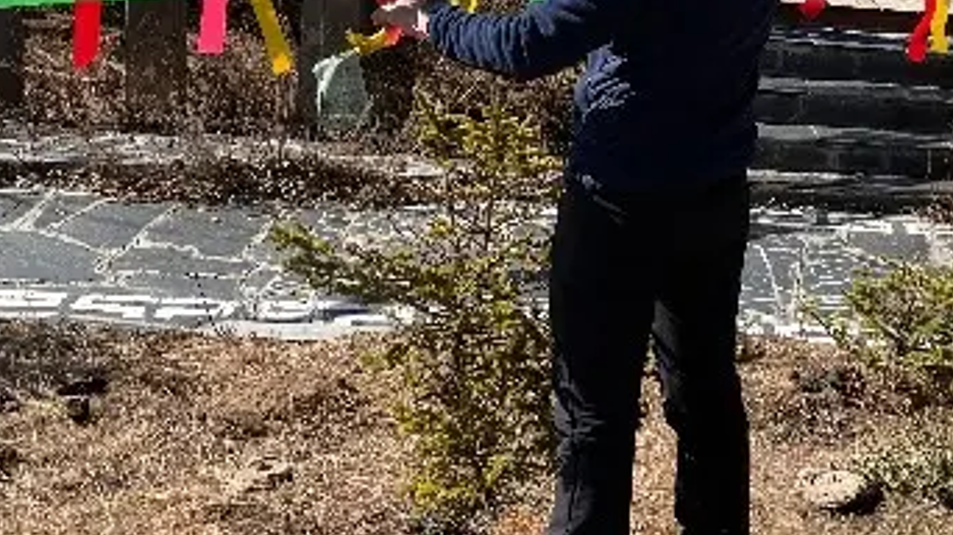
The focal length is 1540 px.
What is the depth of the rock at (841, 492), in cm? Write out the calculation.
Edge pixels: (800, 489), (882, 494)
Actual span ≈ 28.4 cm
Apparent span = √((882 - 800)² + (494 - 489)²) = 82 px
Depth = focal length · actual span / apparent span = 1540 · 28.4 / 82 = 533.4 cm
